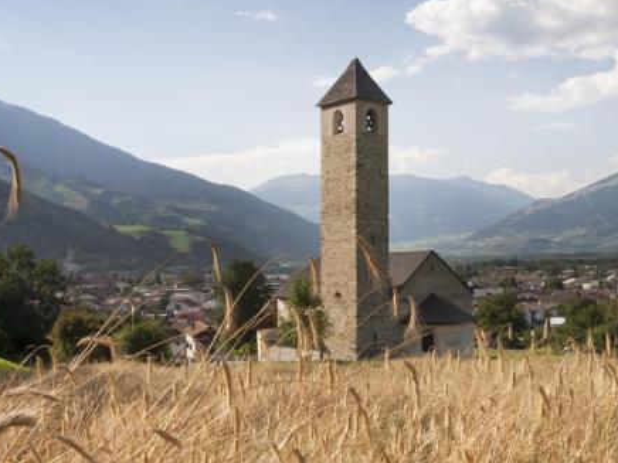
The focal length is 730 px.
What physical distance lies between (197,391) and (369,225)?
108ft

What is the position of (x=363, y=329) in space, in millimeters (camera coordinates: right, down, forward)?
(2749, 4883, 36277)

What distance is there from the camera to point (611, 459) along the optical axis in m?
2.96

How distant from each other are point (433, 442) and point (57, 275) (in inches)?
1880

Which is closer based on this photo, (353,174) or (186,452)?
(186,452)

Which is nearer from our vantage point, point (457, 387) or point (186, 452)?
point (186, 452)

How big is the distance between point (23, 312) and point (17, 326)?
1.06 meters

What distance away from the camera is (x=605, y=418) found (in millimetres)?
3773

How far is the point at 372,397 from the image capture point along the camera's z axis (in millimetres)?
5114

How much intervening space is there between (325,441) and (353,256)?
33263 millimetres

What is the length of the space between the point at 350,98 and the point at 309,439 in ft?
112

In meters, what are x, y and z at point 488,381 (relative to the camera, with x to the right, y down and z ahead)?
(1.25, 1.05, 4.99)

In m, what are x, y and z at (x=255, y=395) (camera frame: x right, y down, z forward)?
(-0.32, 1.02, 4.56)

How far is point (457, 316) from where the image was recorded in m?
41.0

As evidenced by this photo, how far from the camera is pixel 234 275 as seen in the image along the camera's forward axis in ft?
126

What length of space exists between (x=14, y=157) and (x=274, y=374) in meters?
2.15

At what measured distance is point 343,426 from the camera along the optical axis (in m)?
3.34

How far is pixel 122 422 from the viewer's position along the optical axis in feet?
11.7

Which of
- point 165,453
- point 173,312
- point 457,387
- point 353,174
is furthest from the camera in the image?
point 173,312

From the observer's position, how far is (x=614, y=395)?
375cm

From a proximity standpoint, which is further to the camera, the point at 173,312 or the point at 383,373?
the point at 173,312

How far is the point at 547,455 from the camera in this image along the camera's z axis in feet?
10.5

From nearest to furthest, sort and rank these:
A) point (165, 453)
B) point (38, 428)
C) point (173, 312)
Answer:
1. point (165, 453)
2. point (38, 428)
3. point (173, 312)
